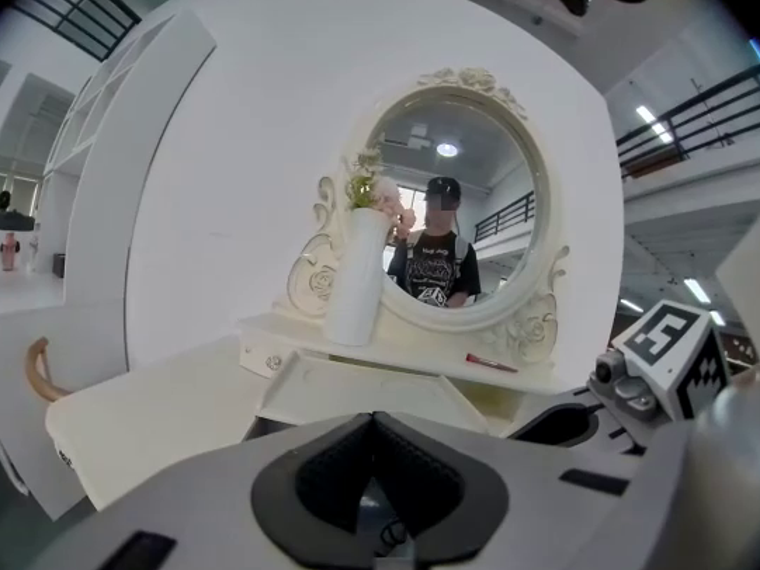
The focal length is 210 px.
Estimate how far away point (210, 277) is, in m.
0.468
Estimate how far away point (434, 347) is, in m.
0.450
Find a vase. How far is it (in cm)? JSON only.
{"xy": [353, 306], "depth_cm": 34.8}
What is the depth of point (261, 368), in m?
0.345
